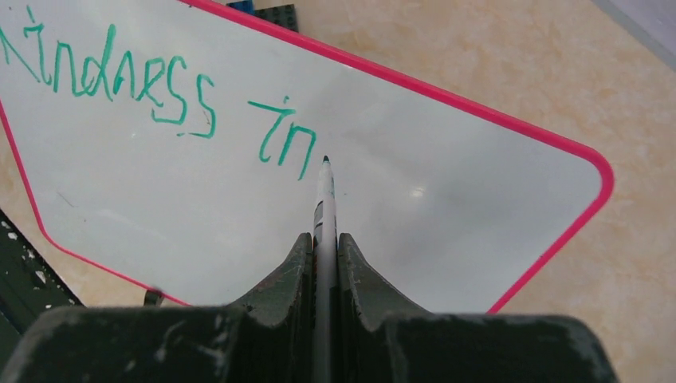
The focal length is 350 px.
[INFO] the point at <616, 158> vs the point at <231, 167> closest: The point at <231, 167>.
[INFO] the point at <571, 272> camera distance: 0.392 meters.
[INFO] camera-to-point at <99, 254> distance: 0.365 meters.
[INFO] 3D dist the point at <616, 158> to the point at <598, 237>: 0.098 meters.
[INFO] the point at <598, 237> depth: 0.397 meters.
